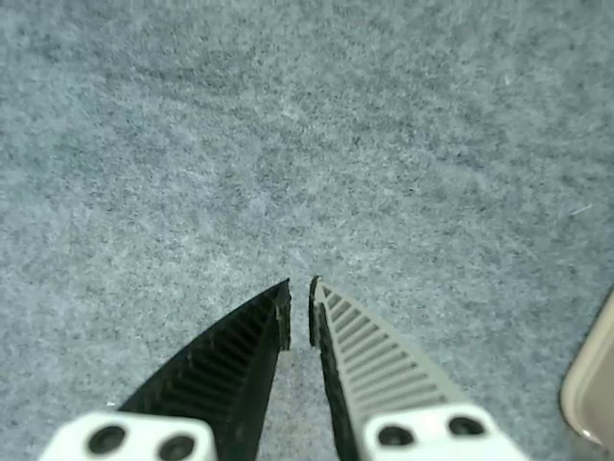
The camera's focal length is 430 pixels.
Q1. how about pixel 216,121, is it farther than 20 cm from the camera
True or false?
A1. False.

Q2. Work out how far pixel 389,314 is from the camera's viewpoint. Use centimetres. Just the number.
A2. 14.8

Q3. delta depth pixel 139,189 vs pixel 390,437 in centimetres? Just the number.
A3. 7.3

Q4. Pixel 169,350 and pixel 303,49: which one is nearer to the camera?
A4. pixel 303,49

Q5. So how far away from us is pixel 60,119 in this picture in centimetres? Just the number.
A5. 14.2

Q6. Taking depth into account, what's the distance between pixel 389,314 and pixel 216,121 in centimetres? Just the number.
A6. 8.6

